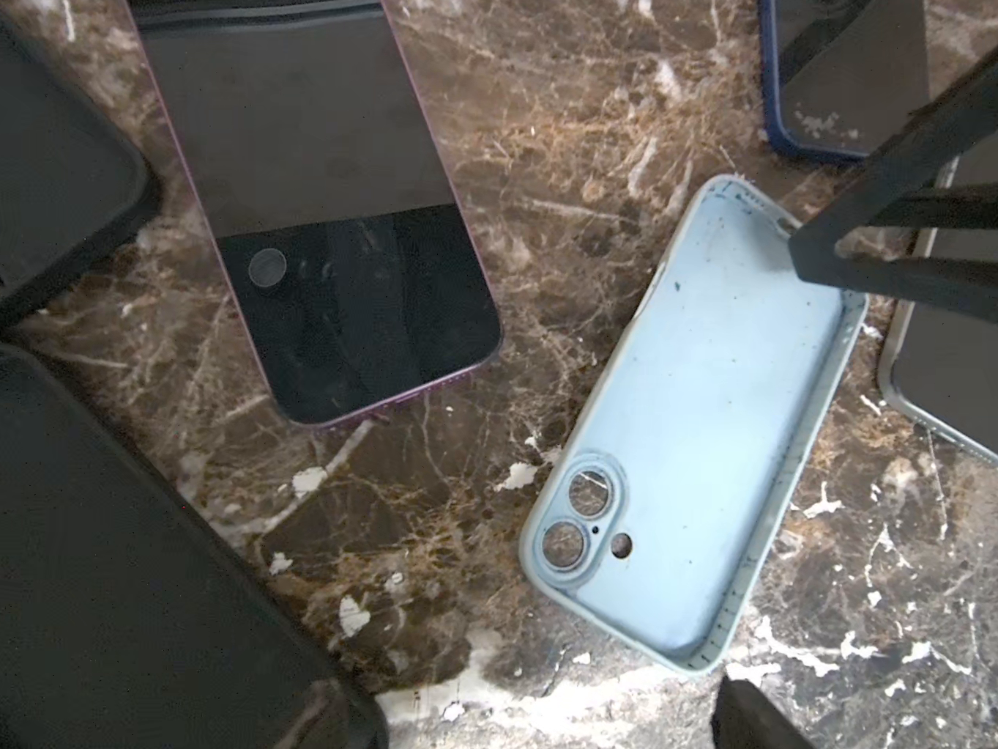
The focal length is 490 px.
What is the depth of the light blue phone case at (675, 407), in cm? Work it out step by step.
Actual span ~ 7.8 cm
Edge pixels: (605, 371), (800, 471)
Span in the image = sqrt((800 - 605)**2 + (471 - 371)**2) = 219 px
Depth = focal length * actual span / span in the image = 490 * 7.8 / 219 = 17.5 cm
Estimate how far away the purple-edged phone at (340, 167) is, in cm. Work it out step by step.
Actual span ~ 6.8 cm
Edge pixels: (208, 216), (429, 135)
Span in the image = sqrt((429 - 208)**2 + (216 - 135)**2) = 235 px
Depth = focal length * actual span / span in the image = 490 * 6.8 / 235 = 14.2 cm
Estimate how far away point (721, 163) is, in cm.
18.5
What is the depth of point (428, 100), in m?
0.165
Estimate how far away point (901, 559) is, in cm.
18.3
